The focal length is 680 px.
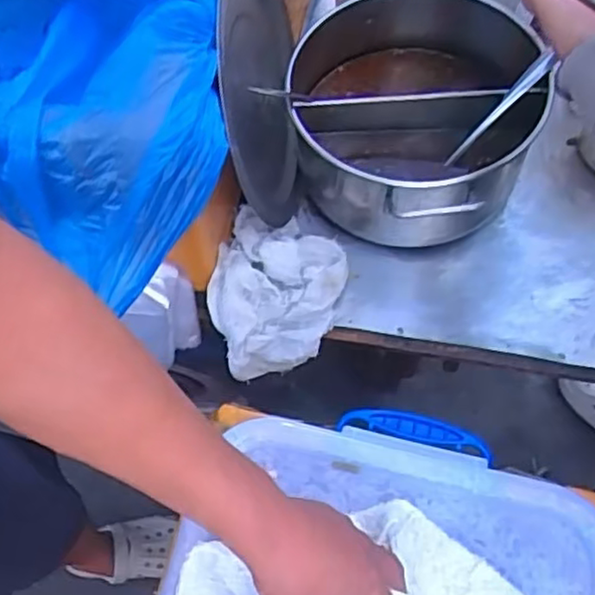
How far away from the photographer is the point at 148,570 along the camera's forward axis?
1.269m

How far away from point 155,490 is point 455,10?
2.385ft

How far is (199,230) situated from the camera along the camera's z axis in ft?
2.634

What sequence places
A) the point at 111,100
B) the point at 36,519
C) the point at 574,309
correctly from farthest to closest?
the point at 574,309 → the point at 36,519 → the point at 111,100

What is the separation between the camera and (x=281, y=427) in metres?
0.633

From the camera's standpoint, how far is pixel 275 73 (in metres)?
0.890

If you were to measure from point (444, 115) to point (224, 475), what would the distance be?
588 millimetres

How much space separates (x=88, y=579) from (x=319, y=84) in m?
1.016

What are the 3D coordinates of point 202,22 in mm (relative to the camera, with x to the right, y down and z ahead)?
(-88, -255, 623)

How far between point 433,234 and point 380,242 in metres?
0.068

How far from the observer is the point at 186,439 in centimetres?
40.5

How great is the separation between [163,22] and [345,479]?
438 mm

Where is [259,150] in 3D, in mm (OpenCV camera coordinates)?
(-47, -181, 836)

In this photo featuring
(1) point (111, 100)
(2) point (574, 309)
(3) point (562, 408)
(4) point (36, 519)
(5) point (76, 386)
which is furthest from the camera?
(3) point (562, 408)

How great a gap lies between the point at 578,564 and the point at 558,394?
0.917 meters

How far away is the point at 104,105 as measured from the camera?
567 millimetres

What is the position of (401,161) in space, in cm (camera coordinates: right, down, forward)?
(13.7, -18.1, 91.0)

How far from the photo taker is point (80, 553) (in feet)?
4.032

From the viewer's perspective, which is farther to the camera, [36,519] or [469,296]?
[469,296]

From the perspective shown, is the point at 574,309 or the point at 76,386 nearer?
the point at 76,386

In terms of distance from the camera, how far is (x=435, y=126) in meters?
0.862

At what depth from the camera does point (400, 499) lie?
0.590 metres

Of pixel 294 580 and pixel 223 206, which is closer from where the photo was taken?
pixel 294 580
